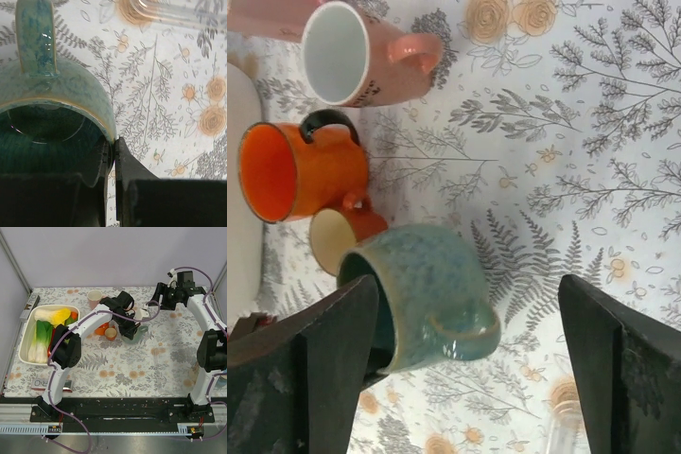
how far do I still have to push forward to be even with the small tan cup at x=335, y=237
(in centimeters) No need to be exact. roughly 15 cm
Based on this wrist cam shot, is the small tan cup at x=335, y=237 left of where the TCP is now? yes
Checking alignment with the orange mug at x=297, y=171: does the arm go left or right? left
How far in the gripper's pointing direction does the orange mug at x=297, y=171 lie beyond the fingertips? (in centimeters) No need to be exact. roughly 17 cm
